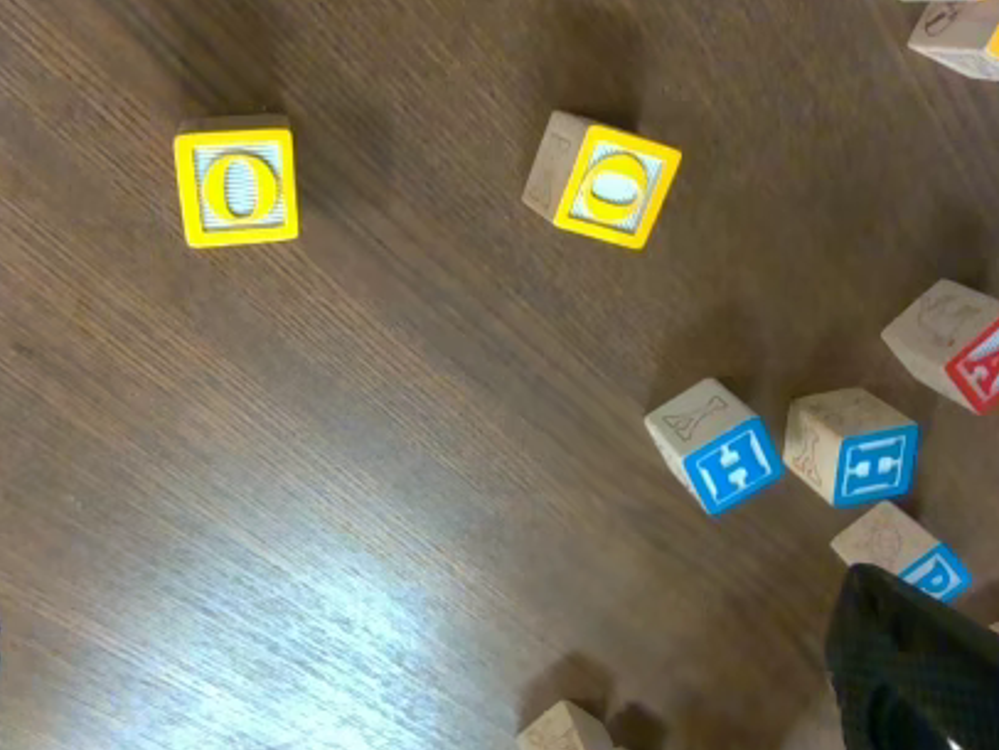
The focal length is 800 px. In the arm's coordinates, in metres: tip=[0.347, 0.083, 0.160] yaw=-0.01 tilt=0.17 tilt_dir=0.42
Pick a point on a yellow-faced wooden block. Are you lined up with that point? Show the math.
Yellow-faced wooden block: pixel (234, 148)
Going straight down, the gripper lands at: (303, 252)
Error right in the image ≈ -0.018 m
Error up in the image ≈ 0.037 m
Image right, in the arm's axes = (cos(yaw), sin(yaw)) = (cos(-0.01), sin(-0.01)) = (1.000, -0.010)
Image up, in the arm's axes = (-sin(yaw), cos(yaw)) = (0.010, 1.000)
Move = error right · image right + error up · image up = -0.018 · (1.000, -0.010) + 0.037 · (0.010, 1.000) = (-0.018, 0.037) m
New position = tip + move = (0.347, 0.083) + (-0.018, 0.037) = (0.329, 0.120) m
Distance to move = √((-0.018)² + 0.037²) = 0.041 m
Lined up (within 0.02 m)? 0.041 ≥ 0.02, so no
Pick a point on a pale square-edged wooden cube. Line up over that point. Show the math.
Pale square-edged wooden cube: pixel (847, 431)
Going straight down, the gripper lands at: (303, 252)
Error right in the image ≈ 0.187 m
Error up in the image ≈ -0.064 m
Image right, in the arm's axes = (cos(yaw), sin(yaw)) = (cos(-0.01), sin(-0.01)) = (1.000, -0.010)
Image up, in the arm's axes = (-sin(yaw), cos(yaw)) = (0.010, 1.000)
Move = error right · image right + error up · image up = 0.187 · (1.000, -0.010) + (-0.064) · (0.010, 1.000) = (0.186, -0.066) m
New position = tip + move = (0.347, 0.083) + (0.186, -0.066) = (0.533, 0.017) m
Distance to move = √(0.186² + (-0.066)²) = 0.197 m
Lined up already (within 0.02 m)? 0.197 ≥ 0.02, so no
